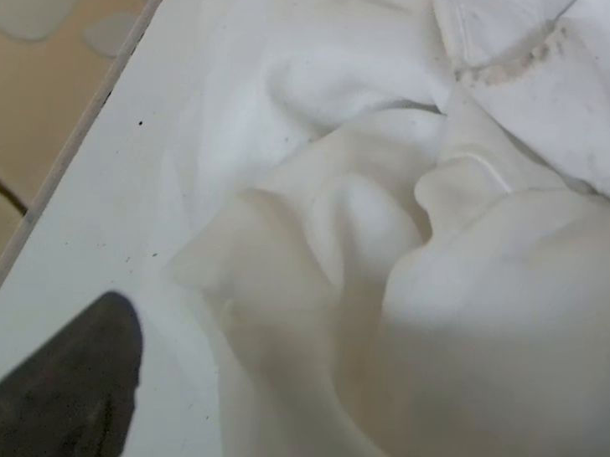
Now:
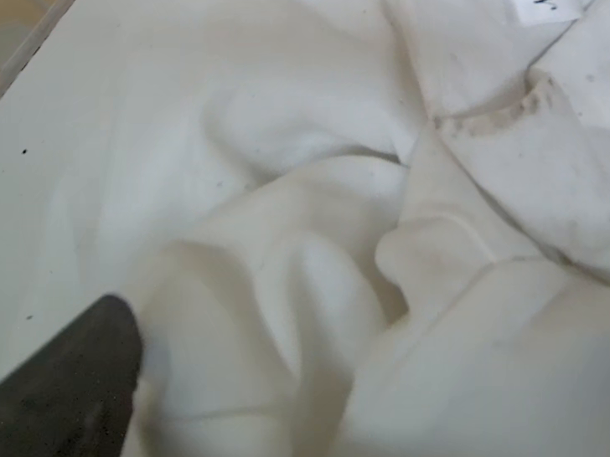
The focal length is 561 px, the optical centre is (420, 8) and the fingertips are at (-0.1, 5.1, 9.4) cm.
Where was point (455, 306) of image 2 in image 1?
[469, 229]
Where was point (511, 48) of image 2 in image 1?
[535, 1]
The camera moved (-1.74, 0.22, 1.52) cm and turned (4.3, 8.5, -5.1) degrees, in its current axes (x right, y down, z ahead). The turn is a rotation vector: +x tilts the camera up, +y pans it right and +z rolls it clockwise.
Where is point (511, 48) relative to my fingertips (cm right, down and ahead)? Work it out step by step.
In image 1: (535, 1)
Lens distortion: small
Without the rotation = (535, 1) rotated by (-4.3, -8.5, 5.1) degrees = (449, 49)
Shift in x = 449 − 511 = -62 px
Pixels from centre = 449 − 420 = 29 px
Depth = (focal length × move right − pixels from centre × move ahead) / shift = (561 × (-1.74) − 29 × 1.52) / (-62) = (-976.14 − 44.08) / (-62) = -1020.22 / (-62) = 16.5 cm
Right of the camera = (x − centre x) × depth / focal length = (511 − 420) × 16.5 / 561 = 2.7 cm
Down from the camera = (y − centre y) × depth / focal length = (48 − 8) × 16.5 / 561 = 1.2 cm
From the fingertips = (right, down, depth) − fingertips = (2.7, 1.2, 16.5) − (-0.1, 5.1, 9.4) = (2.8, -3.9, 7.1) cm
Between the fingers? no
